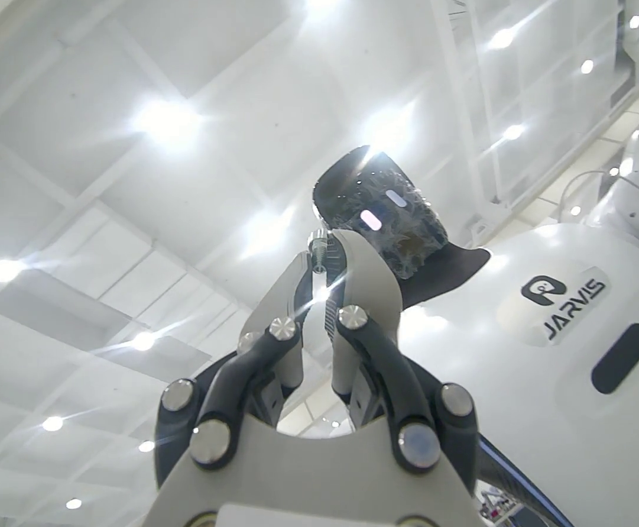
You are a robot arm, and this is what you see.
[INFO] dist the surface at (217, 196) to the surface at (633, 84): 6.057 metres
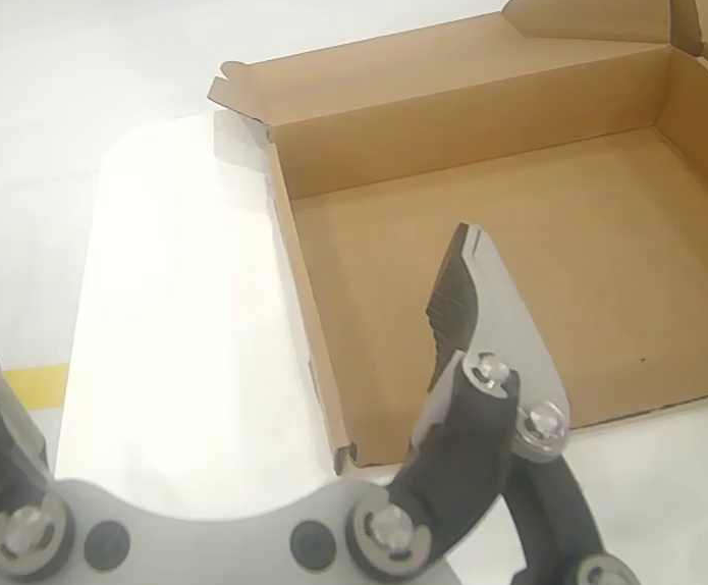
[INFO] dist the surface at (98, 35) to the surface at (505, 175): 1.859 metres
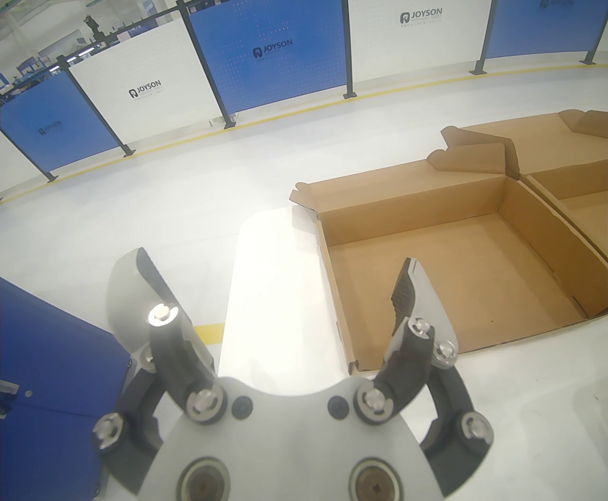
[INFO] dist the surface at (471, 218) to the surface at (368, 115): 2.111 metres
